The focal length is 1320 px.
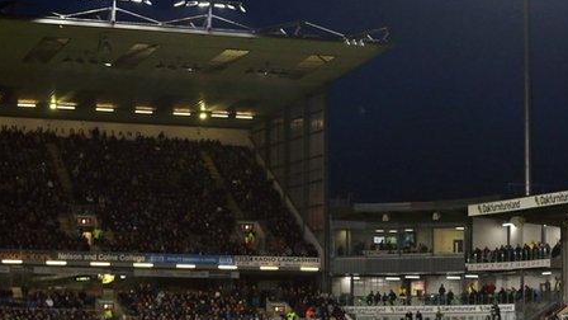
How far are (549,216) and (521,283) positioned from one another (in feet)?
16.0

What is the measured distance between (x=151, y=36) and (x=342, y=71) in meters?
13.6

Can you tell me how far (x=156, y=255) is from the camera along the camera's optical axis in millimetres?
79603

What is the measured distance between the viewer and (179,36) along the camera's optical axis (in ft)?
232

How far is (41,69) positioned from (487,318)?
1162 inches

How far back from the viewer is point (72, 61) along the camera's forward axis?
74930 mm

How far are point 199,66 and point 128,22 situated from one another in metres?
9.06

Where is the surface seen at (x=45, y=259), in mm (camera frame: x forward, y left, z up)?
(76945, 13871, -5776)

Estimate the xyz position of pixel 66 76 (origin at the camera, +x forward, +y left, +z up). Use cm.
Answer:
(7831, 1285, 491)

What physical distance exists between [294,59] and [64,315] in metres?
19.6

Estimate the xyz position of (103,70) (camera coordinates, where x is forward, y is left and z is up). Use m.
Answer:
(77.30, 10.54, 5.21)

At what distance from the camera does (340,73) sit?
79.6m

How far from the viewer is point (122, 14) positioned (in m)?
70.6

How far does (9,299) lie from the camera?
76518 millimetres

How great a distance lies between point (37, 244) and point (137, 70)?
11746 mm

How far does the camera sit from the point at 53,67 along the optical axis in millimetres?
75999

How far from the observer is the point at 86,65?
248ft

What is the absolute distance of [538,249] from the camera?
78306mm
